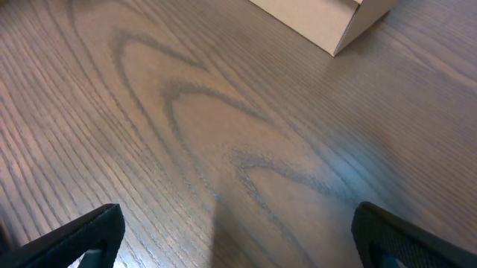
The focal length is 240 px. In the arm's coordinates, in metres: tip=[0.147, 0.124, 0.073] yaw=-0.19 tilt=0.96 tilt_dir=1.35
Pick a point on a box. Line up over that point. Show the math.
Box: at (330, 21)
Where the gripper would land: (231, 244)
Offset right in the image ≈ 0.091 m
Offset up in the image ≈ 0.192 m
Image right, in the arm's axes = (cos(yaw), sin(yaw)) = (cos(-0.19), sin(-0.19)) = (0.982, -0.189)
Image up, in the arm's axes = (-sin(yaw), cos(yaw)) = (0.189, 0.982)
Move = offset right × image right + offset up × image up = 0.091 × (0.982, -0.189) + 0.192 × (0.189, 0.982) = (0.126, 0.171) m
Target = tip + move = (0.147, 0.124) + (0.126, 0.171) = (0.273, 0.295) m
Distance to move = √(0.126² + 0.171²) = 0.212 m
Lined up to begin with (within 0.02 m)? 0.212 ≥ 0.02, so no
